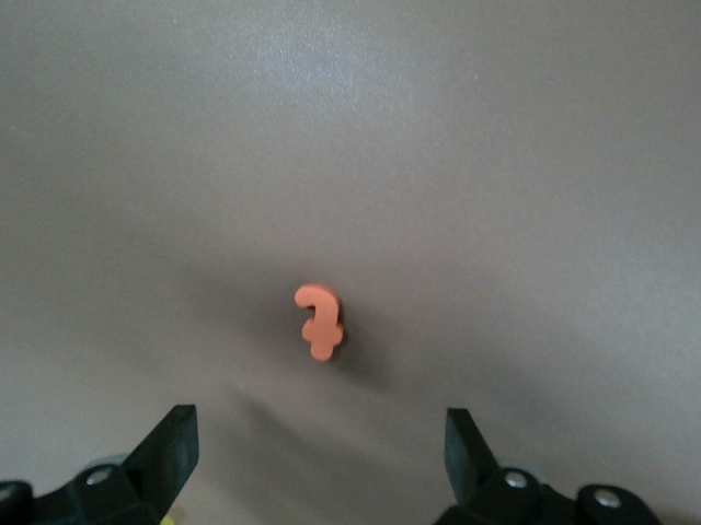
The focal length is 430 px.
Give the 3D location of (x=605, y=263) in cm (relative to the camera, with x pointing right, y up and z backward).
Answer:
(10.2, 0.0, -17.1)

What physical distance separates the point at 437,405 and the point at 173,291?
4.90 inches

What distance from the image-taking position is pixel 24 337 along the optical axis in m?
0.189

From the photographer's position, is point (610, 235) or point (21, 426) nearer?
point (610, 235)

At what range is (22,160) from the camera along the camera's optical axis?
17.7cm

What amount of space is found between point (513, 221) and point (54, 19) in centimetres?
20.0

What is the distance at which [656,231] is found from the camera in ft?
0.550

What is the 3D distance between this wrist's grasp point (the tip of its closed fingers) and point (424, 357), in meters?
0.049

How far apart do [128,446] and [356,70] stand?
19.5cm

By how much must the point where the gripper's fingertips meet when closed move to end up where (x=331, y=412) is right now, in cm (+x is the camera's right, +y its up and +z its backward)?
(0.1, -0.6, -2.3)

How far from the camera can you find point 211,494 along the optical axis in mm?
197

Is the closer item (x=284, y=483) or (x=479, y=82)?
(x=479, y=82)

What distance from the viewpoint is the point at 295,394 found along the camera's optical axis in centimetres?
18.7

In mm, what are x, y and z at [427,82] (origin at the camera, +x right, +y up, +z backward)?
(29, 71, -164)

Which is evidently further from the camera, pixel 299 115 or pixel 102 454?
pixel 102 454

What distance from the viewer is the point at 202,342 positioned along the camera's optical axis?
0.608ft

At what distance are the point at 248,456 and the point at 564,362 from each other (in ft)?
0.478

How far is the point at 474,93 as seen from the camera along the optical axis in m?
0.163

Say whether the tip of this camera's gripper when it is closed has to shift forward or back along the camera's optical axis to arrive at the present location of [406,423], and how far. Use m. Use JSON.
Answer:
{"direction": "forward", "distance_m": 0.022}

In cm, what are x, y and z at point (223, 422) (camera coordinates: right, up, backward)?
(-5.8, -7.2, -19.1)

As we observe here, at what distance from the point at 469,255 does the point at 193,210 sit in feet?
0.380

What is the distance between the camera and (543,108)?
0.535ft

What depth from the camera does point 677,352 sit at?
0.573ft

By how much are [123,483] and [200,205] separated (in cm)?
10.7

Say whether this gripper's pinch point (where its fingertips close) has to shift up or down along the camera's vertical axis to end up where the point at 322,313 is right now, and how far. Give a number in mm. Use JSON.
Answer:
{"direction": "up", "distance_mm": 40}
